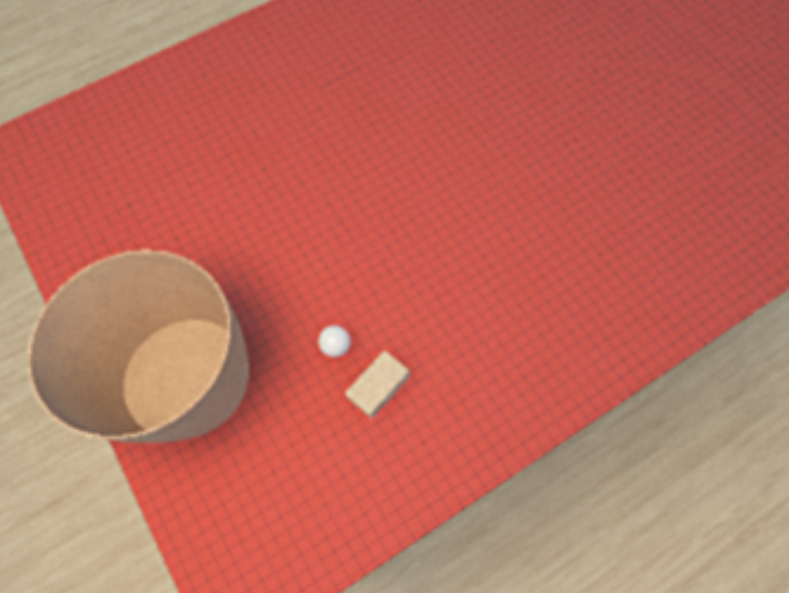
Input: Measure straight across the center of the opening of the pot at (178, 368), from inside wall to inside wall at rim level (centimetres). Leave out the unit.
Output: 22.6
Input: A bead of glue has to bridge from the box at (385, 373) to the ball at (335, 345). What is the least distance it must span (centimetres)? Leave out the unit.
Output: 4.4
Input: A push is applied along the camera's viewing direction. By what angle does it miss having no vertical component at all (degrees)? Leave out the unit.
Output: 66
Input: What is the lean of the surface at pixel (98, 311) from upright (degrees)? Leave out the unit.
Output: 9
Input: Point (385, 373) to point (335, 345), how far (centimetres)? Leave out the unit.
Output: 7.9
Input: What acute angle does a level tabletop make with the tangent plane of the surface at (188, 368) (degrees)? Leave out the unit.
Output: 0
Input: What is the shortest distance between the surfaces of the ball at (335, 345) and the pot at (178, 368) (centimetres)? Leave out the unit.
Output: 9.7
